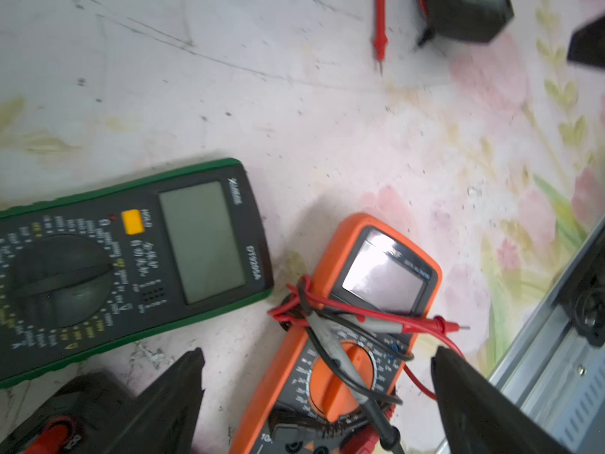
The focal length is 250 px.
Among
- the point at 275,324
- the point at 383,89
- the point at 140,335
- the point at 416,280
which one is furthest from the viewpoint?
the point at 383,89

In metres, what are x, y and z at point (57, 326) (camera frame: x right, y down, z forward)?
(-0.120, 0.046, 0.135)

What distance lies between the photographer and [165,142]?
0.579 feet

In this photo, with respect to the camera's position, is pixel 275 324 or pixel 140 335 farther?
pixel 275 324

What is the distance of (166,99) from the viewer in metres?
0.178

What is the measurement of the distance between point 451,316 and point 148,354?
23.7 centimetres

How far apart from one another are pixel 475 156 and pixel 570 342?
21.8 cm

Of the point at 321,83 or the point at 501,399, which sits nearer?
the point at 501,399

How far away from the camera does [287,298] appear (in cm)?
17.9

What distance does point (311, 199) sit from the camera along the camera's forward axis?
0.648 ft

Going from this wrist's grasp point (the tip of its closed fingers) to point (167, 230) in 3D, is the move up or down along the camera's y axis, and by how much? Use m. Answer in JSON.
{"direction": "up", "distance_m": 0.047}

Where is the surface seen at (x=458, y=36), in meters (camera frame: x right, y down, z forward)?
(0.132, -0.150, 0.202)

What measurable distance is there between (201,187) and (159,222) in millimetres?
29

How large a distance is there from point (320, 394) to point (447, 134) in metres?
0.231

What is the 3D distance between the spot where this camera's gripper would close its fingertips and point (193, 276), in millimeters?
90

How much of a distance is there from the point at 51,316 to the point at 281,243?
12.5 centimetres

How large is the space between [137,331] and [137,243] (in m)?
0.043

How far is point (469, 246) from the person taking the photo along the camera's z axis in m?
0.231

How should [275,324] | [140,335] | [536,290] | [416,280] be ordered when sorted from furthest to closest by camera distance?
[536,290], [275,324], [416,280], [140,335]

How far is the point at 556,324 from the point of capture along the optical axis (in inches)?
9.98

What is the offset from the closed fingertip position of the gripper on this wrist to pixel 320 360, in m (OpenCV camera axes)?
(0.004, 0.027, 0.059)

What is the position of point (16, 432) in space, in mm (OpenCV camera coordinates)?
(-133, 90, 131)

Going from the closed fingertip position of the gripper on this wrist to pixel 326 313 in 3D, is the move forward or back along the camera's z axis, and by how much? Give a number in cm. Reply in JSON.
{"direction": "forward", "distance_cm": 5.5}

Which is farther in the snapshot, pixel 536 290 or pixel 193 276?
pixel 536 290

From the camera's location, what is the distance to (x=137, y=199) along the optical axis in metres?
0.146

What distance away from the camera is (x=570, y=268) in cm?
26.3

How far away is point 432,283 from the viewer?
0.554 ft
